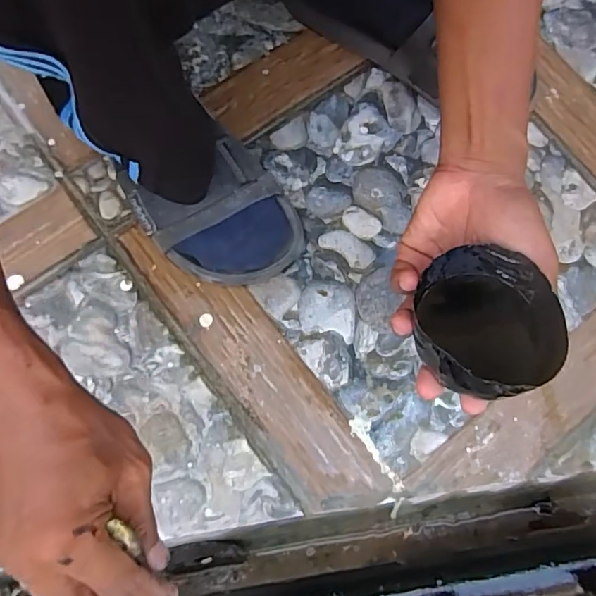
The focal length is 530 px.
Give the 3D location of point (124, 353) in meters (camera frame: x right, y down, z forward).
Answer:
(-0.144, 0.046, 0.483)

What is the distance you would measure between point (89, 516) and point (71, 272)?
0.873 ft

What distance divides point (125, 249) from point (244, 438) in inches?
7.91

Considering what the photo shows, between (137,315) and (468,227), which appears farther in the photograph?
(137,315)

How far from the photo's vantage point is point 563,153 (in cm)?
49.1

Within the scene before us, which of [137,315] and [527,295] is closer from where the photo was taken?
[527,295]

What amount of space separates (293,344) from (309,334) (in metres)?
0.017

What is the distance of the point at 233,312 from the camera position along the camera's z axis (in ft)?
1.582

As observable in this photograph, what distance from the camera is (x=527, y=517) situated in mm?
507

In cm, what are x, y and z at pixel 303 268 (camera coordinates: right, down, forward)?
(0.8, -2.8, 48.6)

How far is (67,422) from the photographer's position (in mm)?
305

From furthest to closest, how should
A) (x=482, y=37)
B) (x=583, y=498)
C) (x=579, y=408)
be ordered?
(x=583, y=498) > (x=579, y=408) > (x=482, y=37)

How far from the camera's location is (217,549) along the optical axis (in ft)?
1.610

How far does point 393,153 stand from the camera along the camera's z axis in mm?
503

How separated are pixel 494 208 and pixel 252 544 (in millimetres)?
388

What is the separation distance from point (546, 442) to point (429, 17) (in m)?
0.385

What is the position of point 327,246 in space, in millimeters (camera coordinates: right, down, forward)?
(30, -48, 489)

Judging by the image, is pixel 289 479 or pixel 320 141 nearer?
pixel 289 479

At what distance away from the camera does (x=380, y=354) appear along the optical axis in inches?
18.30

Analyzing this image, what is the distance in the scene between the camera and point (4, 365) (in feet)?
0.992

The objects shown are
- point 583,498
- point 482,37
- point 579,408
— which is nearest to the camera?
point 482,37

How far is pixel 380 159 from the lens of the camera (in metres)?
0.504
